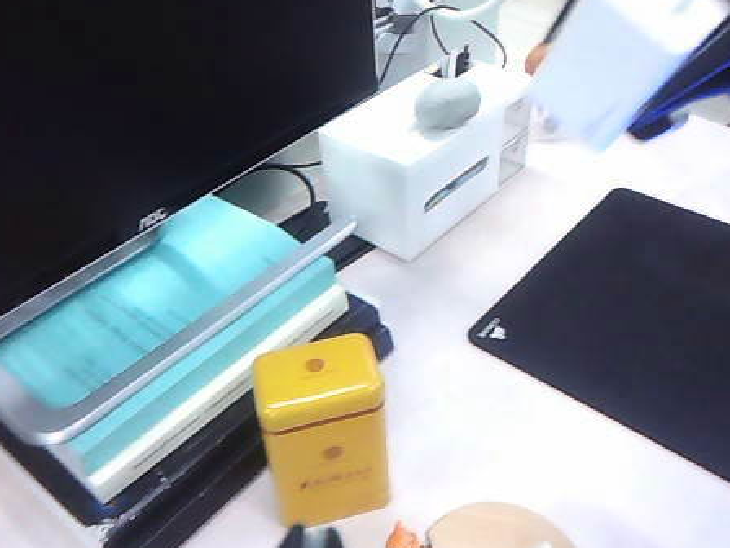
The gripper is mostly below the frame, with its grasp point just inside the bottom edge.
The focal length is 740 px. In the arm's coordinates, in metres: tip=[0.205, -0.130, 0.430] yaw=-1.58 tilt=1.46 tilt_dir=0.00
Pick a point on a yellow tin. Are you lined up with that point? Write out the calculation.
Yellow tin: at (325, 431)
Where the gripper would land, going straight down: below the picture
Gap right in the picture ≈ -0.066 m
Gap up in the picture ≈ 0.273 m
Picture right, in the arm's axes = (cos(yaw), sin(yaw)) = (cos(-1.58), sin(-1.58)) = (-0.009, -1.000)
Picture up, in the arm's axes = (-sin(yaw), cos(yaw)) = (1.000, -0.009)
Move = gap right · picture right + gap up · picture up = -0.066 · (-0.009, -1.000) + 0.273 · (1.000, -0.009) = (0.274, 0.064) m
Target = tip + move = (0.205, -0.130) + (0.274, 0.064) = (0.479, -0.066) m
Length of the move = √(0.274² + 0.064²) = 0.281 m
Lined up (within 0.02 m)? 0.281 ≥ 0.02, so no
